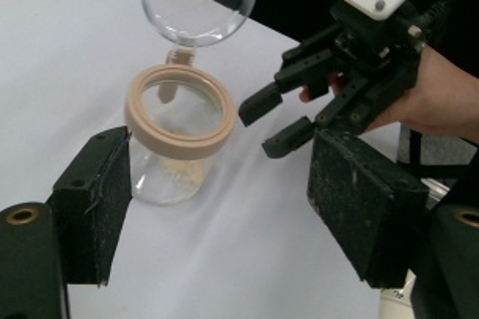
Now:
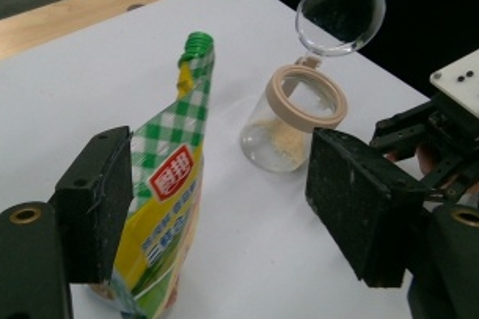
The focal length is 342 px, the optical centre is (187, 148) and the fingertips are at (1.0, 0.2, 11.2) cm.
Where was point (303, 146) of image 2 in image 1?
[201, 161]
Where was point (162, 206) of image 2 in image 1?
out of view
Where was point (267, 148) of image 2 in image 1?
[156, 173]
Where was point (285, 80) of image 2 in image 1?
[157, 86]
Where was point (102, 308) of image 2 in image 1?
out of view
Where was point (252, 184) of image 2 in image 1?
[141, 227]
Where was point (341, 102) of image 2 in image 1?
[228, 105]
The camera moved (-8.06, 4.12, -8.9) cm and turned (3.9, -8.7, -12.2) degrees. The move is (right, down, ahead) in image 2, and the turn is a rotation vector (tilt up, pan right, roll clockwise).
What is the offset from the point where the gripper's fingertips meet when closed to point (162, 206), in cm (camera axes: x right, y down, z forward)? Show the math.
Match in image 1: out of view, so can't triangulate
Depth by eye ~ 15.3 cm
Right of the camera = (x - centre x) * depth / focal length = (162 - 187) * 15.3 / 342 = -1.1 cm
Down from the camera = (y - centre y) * depth / focal length = (206 - 148) * 15.3 / 342 = 2.6 cm
From the fingertips = (right, down, depth) - fingertips = (-1.1, 2.6, 15.3) - (1.0, 0.2, 11.2) = (-2.1, 2.4, 4.1) cm
Between the fingers? no
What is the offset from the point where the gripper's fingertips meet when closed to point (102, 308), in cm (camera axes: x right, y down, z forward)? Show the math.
Match in image 1: out of view, so can't triangulate
Depth by eye ~ 26.2 cm
Right of the camera = (x - centre x) * depth / focal length = (102 - 187) * 26.2 / 342 = -6.5 cm
Down from the camera = (y - centre y) * depth / focal length = (308 - 148) * 26.2 / 342 = 12.3 cm
From the fingertips = (right, down, depth) - fingertips = (-6.5, 12.3, 26.2) - (1.0, 0.2, 11.2) = (-7.5, 12.1, 15.0) cm
Between the fingers? no
